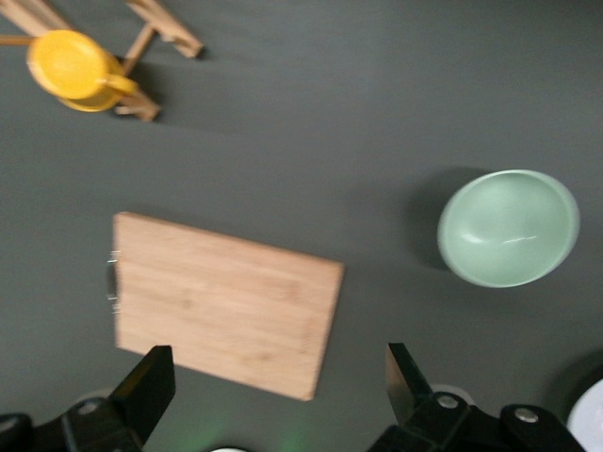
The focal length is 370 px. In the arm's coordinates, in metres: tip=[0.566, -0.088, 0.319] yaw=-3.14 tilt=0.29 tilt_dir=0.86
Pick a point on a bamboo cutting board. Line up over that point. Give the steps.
Bamboo cutting board: pixel (241, 308)
Going straight down, the gripper lands at: (343, 203)
Error right in the picture ≈ -0.145 m
Error up in the picture ≈ -0.159 m
Picture right, in the arm's axes = (cos(yaw), sin(yaw)) = (cos(-3.14), sin(-3.14)) = (-1.000, -0.002)
Picture up, in the arm's axes = (-sin(yaw), cos(yaw)) = (0.002, -1.000)
Move = error right × picture right + error up × picture up = -0.145 × (-1.000, -0.002) + (-0.159) × (0.002, -1.000) = (0.145, 0.159) m
New position = tip + move = (0.566, -0.088) + (0.145, 0.159) = (0.711, 0.071) m
Length of the move = √(0.145² + 0.159²) = 0.215 m
Lined up to begin with (within 0.02 m)? 0.215 ≥ 0.02, so no
